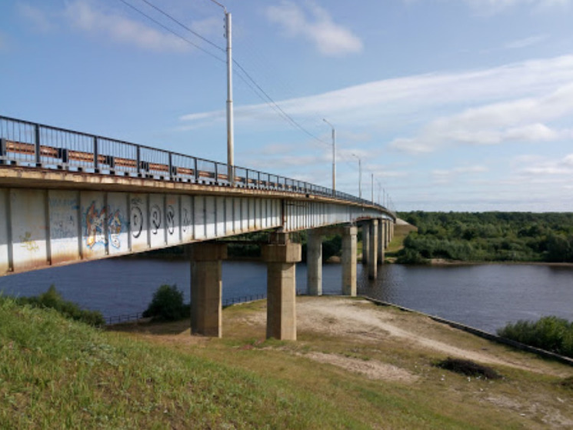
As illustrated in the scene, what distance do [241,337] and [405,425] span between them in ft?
67.5

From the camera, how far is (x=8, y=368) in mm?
8496

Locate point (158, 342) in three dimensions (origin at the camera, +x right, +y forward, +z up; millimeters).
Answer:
(-4951, 18449, -4922)

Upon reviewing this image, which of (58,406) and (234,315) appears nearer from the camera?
(58,406)

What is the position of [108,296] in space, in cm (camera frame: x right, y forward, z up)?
(-2114, 5670, -966)

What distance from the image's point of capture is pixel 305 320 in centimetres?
4091

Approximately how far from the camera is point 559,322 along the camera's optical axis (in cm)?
3436

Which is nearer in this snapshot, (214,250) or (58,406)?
(58,406)

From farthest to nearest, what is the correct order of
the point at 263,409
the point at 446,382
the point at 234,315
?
the point at 234,315
the point at 446,382
the point at 263,409

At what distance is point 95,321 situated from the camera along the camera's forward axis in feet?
117

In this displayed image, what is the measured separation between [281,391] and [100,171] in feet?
27.0

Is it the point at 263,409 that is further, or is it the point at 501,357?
the point at 501,357

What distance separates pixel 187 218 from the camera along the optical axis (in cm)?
2117

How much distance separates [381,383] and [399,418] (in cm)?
522

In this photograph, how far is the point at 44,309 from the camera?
1416 cm

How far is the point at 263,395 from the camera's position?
12523 millimetres

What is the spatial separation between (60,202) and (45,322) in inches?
140

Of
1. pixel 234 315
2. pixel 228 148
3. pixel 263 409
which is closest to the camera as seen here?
pixel 263 409

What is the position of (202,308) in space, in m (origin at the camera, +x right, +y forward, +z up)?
(-5.86, 33.46, -6.56)

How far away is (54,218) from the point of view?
521 inches

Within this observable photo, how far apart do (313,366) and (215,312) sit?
13.5 metres

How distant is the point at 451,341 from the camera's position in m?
35.8

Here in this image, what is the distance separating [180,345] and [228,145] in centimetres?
1198
